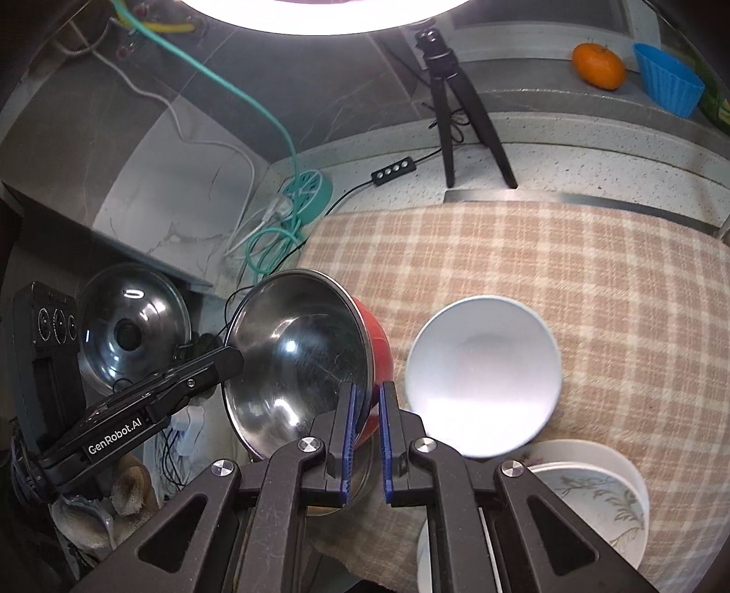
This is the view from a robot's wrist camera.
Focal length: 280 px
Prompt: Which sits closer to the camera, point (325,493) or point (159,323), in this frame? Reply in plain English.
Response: Point (325,493) is closer to the camera.

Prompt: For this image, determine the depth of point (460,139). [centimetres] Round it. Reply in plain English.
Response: I'd say 34cm.

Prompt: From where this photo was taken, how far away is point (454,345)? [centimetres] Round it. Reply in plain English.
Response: Around 21cm.

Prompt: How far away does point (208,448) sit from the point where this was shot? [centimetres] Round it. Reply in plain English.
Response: Depth: 44cm.

